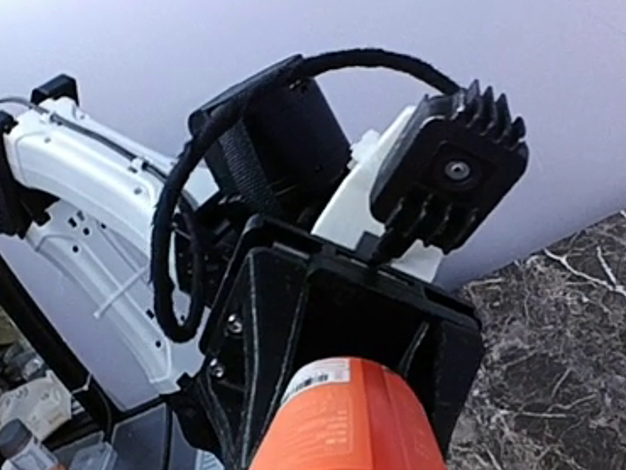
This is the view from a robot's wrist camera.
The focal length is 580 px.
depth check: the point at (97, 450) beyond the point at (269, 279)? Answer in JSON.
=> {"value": true}
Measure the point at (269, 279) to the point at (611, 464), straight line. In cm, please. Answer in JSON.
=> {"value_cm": 36.0}
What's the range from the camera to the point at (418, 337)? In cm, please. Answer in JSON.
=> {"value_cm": 20.6}
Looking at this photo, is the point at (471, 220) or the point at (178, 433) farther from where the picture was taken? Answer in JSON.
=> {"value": "point at (178, 433)"}
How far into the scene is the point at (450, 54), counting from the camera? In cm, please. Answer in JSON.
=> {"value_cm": 64.7}
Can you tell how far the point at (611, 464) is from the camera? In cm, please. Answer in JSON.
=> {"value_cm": 39.0}
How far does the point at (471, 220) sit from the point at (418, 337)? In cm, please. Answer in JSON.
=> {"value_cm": 5.0}
